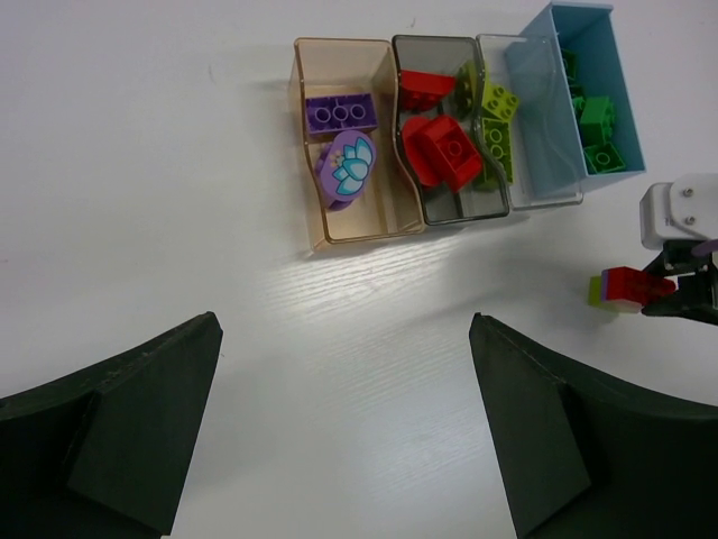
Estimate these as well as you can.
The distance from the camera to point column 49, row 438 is 2.8 inches.
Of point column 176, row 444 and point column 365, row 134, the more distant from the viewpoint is point column 365, row 134.
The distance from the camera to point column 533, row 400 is 3.8 inches.
